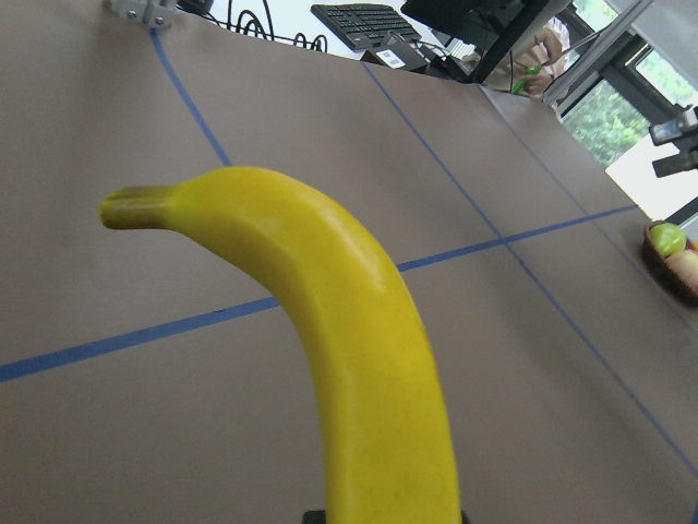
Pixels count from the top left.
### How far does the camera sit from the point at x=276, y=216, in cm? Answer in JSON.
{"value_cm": 12.3}

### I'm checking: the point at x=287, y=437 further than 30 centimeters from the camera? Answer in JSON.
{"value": true}

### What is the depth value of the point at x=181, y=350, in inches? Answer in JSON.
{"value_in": 13.9}

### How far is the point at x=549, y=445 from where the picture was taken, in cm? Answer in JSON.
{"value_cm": 51.2}

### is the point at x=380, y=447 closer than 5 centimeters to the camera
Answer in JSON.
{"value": false}

